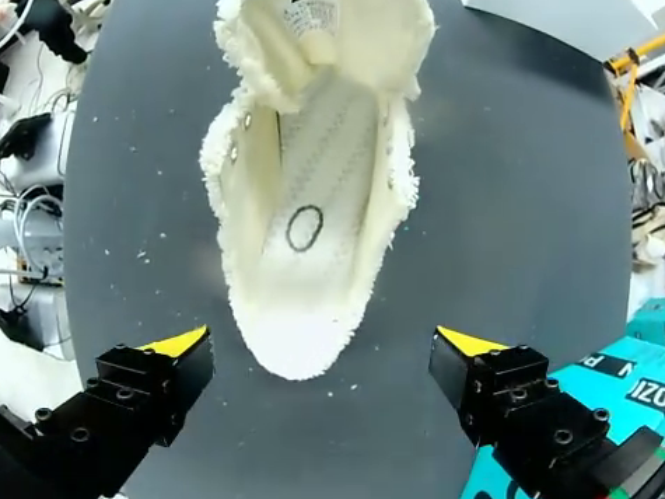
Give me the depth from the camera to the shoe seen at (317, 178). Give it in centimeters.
20 cm

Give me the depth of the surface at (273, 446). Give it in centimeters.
21 cm

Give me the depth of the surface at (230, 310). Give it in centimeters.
21 cm

